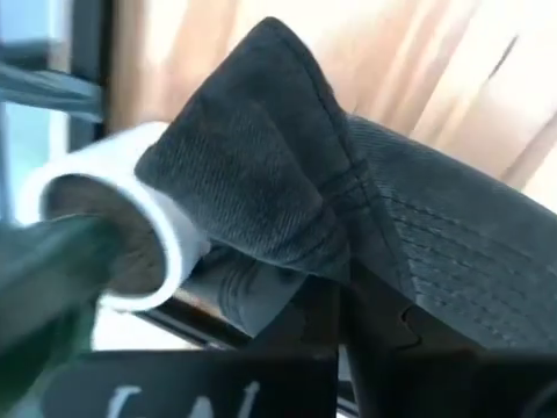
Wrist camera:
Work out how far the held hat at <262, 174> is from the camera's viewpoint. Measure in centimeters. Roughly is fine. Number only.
10

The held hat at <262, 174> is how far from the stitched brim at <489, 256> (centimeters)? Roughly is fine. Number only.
8

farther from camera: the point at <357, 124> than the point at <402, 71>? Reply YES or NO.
NO

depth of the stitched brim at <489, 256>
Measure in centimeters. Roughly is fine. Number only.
12

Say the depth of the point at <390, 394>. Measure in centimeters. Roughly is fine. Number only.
6

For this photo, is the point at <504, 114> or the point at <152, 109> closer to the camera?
point at <504, 114>

